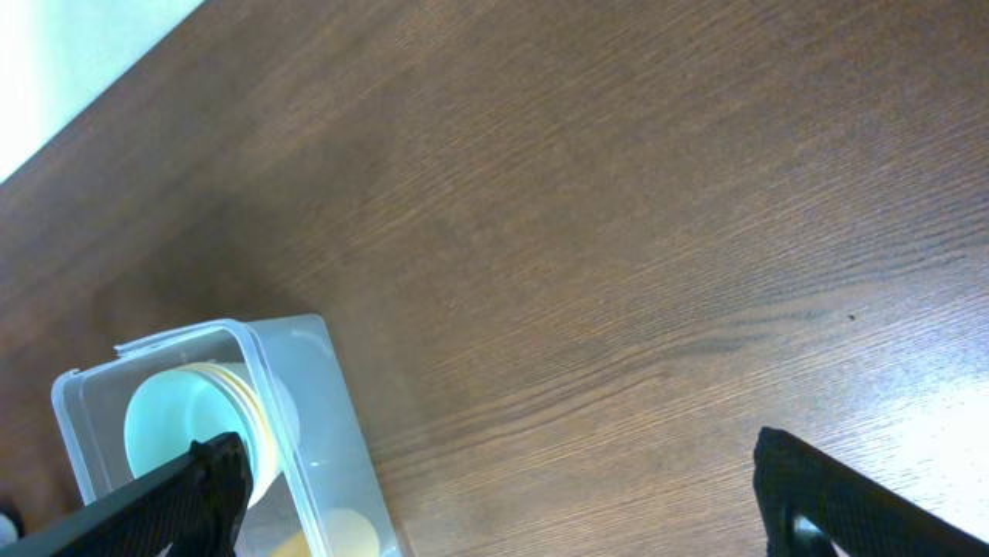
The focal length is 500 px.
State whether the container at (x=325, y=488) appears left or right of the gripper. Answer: Left.
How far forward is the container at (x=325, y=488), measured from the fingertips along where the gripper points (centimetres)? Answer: Roughly 17.2 centimetres.
